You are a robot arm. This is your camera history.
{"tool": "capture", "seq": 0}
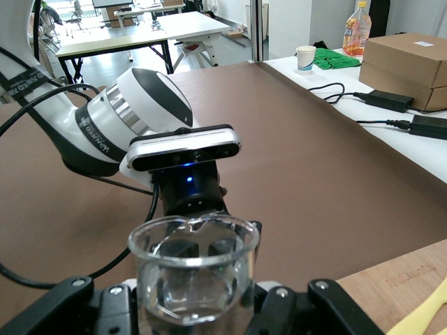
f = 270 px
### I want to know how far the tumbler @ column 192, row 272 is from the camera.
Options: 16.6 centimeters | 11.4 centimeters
11.4 centimeters

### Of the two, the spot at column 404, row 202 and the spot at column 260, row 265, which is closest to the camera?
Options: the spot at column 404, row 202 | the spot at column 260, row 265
the spot at column 260, row 265

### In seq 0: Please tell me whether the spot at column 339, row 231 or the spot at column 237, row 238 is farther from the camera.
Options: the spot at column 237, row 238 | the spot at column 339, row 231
the spot at column 339, row 231

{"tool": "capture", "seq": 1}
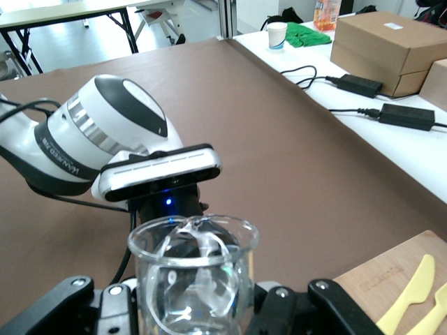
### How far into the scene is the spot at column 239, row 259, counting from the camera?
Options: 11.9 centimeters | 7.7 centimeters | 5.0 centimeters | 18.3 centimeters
11.9 centimeters

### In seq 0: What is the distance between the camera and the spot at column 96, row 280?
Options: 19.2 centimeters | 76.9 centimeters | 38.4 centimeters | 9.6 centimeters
38.4 centimeters

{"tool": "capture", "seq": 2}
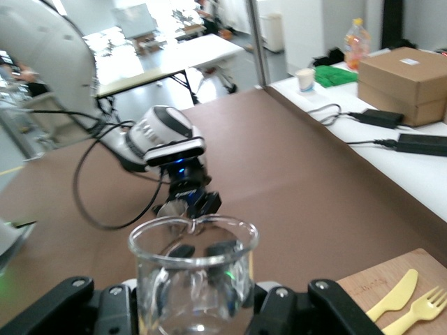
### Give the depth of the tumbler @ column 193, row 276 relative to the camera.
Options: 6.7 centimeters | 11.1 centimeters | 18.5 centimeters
11.1 centimeters

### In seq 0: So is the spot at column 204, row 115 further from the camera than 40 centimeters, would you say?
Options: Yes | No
Yes

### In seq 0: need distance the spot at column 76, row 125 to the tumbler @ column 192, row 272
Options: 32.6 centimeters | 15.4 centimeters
32.6 centimeters

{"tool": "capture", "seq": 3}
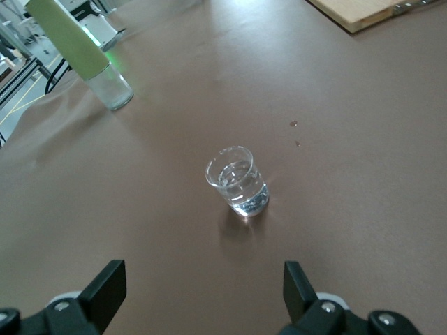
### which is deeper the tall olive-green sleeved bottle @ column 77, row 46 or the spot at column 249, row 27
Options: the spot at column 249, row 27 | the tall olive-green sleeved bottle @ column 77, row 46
the spot at column 249, row 27

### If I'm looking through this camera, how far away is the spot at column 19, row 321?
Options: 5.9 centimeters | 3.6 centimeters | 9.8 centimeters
9.8 centimeters

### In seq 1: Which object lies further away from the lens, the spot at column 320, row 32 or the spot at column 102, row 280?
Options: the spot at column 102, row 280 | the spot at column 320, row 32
the spot at column 320, row 32

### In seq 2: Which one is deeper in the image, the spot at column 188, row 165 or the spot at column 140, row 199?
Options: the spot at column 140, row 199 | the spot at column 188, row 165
the spot at column 140, row 199

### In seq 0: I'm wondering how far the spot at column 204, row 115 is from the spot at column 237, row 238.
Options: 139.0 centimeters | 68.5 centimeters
68.5 centimeters

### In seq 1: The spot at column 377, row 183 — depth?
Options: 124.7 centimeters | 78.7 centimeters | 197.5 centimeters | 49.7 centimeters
49.7 centimeters

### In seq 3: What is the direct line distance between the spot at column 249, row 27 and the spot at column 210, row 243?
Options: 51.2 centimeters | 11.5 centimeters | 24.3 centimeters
51.2 centimeters

